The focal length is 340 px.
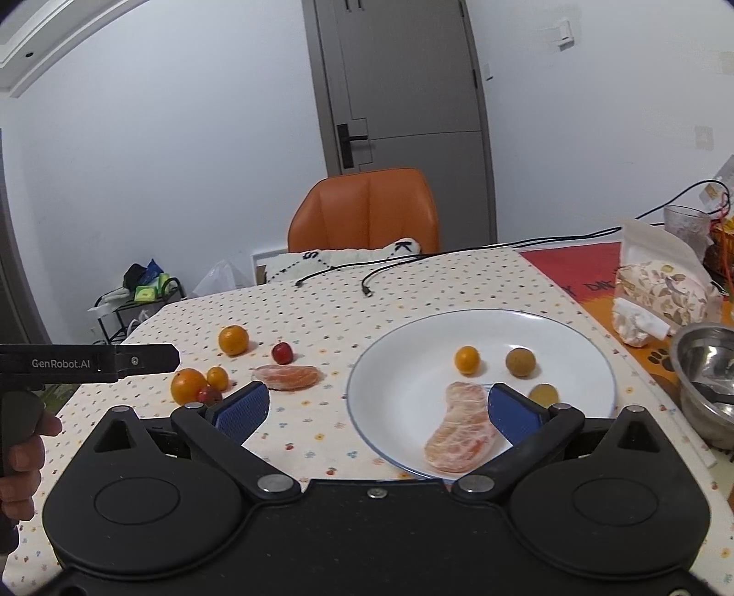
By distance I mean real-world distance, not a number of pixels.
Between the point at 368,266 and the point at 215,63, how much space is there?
1.687 meters

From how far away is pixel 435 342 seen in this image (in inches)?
12.82

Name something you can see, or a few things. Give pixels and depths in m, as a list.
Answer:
- red cloth (578, 271): 0.488 m
- white plate (587, 353): 0.244 m
- small orange fruit (467, 359): 0.291 m
- pale pink-orange peeled segment (461, 429): 0.218 m

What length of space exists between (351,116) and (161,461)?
5.960ft

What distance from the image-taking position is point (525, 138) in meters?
1.265

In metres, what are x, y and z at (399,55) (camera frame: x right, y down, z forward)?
(0.114, -1.296, 1.454)

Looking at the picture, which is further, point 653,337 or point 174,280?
point 174,280

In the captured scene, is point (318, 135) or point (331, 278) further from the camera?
point (318, 135)

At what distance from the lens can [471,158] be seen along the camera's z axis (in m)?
1.702

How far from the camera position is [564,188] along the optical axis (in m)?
1.085

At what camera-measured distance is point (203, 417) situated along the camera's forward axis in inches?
3.30

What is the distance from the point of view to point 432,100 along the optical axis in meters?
1.564

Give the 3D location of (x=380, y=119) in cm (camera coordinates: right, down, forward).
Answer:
(1.3, -94.5, 159.3)

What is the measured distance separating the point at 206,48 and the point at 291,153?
86.2cm

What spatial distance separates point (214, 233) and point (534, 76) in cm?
178.3

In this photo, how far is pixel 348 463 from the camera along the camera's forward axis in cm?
23.2

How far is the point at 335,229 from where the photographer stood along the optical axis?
104.6cm
